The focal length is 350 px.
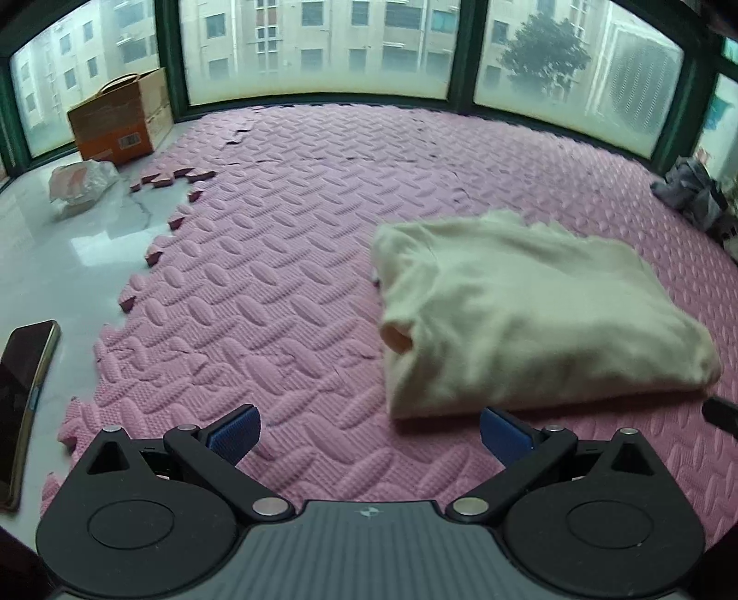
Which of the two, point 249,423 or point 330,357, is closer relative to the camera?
point 249,423

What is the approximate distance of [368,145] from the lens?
1.351 feet

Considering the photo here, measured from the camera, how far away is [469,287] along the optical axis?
0.631 ft

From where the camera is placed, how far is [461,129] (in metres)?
0.50

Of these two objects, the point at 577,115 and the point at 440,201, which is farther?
the point at 577,115

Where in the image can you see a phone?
(24,387)

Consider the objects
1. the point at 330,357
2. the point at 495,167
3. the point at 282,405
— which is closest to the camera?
the point at 282,405

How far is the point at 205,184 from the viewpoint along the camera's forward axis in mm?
340

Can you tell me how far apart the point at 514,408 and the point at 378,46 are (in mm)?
686

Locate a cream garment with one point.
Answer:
(531, 318)

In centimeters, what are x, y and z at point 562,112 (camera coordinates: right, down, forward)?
(44.3, -49.2, 58.9)

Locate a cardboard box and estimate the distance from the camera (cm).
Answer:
(116, 117), 36.9 cm

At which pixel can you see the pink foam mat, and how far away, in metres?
[285, 258], 0.254 metres

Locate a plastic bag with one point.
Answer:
[80,181]

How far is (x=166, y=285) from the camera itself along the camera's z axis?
230 mm

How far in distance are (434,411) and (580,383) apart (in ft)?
0.29

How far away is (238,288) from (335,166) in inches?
8.44

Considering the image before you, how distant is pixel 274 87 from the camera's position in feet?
1.86

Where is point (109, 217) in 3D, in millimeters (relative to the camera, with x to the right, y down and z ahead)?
(-328, -135, 320)

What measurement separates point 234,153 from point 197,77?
36.8 centimetres

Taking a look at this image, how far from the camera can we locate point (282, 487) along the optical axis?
0.15 metres

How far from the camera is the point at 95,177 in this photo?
0.33 metres
